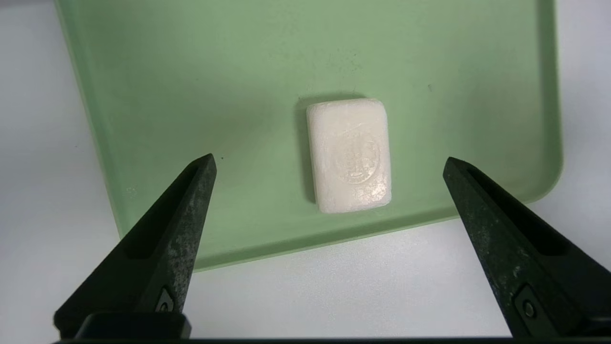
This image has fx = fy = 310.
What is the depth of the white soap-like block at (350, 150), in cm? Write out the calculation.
Physical span ≈ 8.6 cm
Edges: (345, 100), (356, 211)
Span in the image = √((356 − 345)² + (211 − 100)²) = 112 px
Depth = focal length × physical span ÷ span in the image = 310 × 8.6 ÷ 112 = 23.8 cm
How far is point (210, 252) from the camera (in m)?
0.26
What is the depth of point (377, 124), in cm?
23.4
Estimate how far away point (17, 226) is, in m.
0.24
